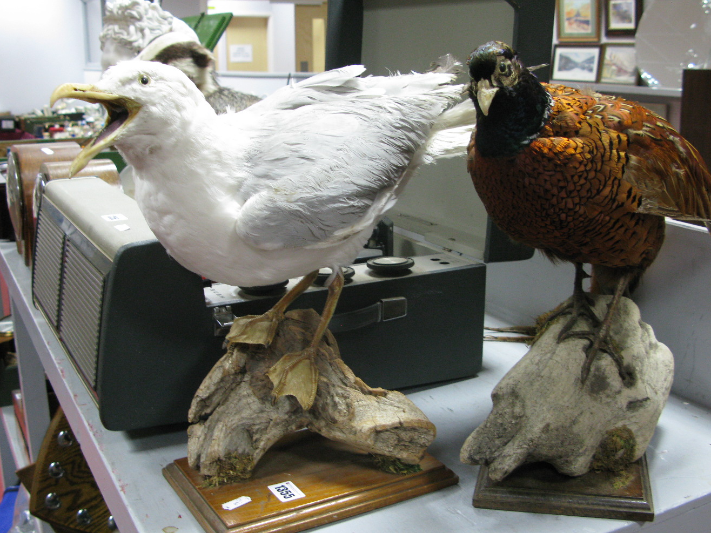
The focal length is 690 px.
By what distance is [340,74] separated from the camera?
879 millimetres

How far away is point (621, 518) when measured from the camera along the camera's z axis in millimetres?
839

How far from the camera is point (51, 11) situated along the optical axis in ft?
21.7

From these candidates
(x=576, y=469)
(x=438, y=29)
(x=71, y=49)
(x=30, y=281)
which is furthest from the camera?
(x=71, y=49)

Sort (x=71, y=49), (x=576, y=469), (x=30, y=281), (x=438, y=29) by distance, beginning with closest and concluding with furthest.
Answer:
(x=576, y=469), (x=438, y=29), (x=30, y=281), (x=71, y=49)

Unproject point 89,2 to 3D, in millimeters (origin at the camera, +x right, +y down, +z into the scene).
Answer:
(-2408, -2392, 6349)

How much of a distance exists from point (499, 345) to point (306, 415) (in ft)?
1.94

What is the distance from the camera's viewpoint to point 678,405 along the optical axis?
114 cm

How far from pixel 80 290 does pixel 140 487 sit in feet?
1.09

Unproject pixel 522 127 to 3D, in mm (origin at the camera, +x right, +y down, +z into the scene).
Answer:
(178, -149, 739)

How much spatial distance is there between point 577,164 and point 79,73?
710cm

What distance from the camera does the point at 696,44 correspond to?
8.59ft

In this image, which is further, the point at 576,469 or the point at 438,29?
the point at 438,29

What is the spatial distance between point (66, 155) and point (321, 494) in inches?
44.1

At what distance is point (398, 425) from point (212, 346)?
0.31m

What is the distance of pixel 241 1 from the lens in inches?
302

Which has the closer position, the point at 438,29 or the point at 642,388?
the point at 642,388

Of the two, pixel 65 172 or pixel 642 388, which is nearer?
pixel 642 388

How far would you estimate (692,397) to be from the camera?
116cm

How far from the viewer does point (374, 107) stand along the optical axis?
2.78 ft

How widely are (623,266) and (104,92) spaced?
652 mm

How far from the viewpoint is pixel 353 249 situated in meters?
0.86

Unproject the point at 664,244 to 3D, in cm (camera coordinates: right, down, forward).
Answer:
(51, -4, 114)
